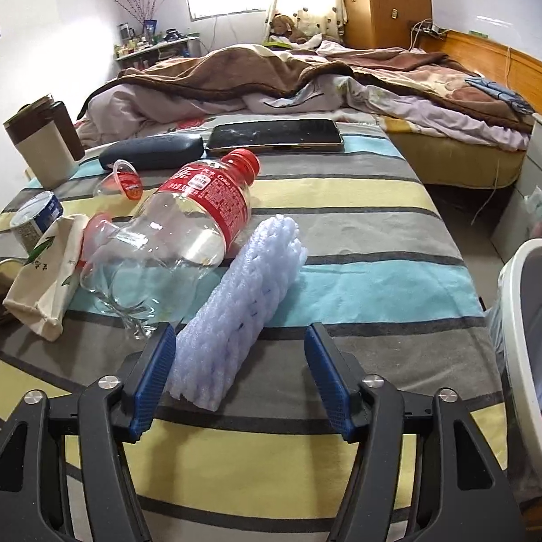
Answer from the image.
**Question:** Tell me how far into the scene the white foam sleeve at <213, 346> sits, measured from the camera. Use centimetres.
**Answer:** ~11.8 centimetres

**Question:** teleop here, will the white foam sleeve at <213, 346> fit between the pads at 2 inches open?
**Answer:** Yep

